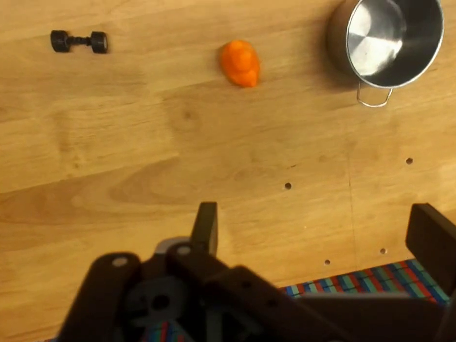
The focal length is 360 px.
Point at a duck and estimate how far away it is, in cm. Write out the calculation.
Position in the image: (240, 64)
Opposite edges: (239, 40), (239, 85)
Apparent size = 85 - 40 = 45 px
Real size ≈ 4.6 cm
Distance = focal length × real size / apparent size = 360 × 4.6 / 45 = 36.8 cm
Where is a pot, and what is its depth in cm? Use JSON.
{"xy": [412, 57], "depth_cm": 37.0}
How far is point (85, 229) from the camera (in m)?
0.449
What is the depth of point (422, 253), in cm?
14.7
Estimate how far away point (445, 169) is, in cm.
46.6
